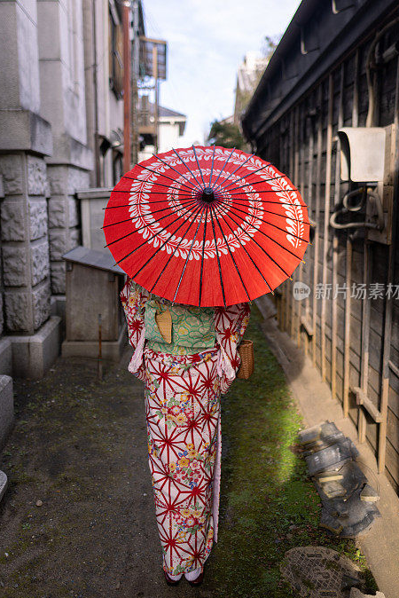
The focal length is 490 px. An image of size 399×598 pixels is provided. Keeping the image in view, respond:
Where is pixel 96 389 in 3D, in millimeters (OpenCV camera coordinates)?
(-1150, 1000, 5441)

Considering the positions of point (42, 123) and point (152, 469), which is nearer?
point (152, 469)

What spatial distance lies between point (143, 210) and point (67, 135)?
503 centimetres

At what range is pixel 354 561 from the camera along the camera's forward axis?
288 centimetres

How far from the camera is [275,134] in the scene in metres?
7.95

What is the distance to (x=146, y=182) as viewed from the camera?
244cm

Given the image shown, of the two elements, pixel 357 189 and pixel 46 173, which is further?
pixel 46 173

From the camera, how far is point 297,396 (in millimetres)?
5207

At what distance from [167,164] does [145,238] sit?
472 millimetres

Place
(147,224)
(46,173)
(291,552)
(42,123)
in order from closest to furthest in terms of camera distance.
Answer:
1. (147,224)
2. (291,552)
3. (42,123)
4. (46,173)

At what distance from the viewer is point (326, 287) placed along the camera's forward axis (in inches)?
192

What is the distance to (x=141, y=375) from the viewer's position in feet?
9.15

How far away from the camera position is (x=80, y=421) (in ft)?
15.3

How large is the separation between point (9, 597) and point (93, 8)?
9.47m

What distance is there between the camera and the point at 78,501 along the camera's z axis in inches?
137

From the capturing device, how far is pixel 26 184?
525 cm

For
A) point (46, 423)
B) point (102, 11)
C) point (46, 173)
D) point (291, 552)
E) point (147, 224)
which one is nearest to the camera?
point (147, 224)

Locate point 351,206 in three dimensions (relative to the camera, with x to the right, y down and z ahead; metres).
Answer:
(1.25, -0.77, 4.02)

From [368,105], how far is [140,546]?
3506 mm

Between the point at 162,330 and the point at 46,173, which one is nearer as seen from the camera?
the point at 162,330

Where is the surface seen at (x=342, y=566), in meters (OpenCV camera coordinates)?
(0.82, 1.53, 2.83)

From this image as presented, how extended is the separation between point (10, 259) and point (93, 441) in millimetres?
2325

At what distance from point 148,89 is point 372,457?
2072 centimetres
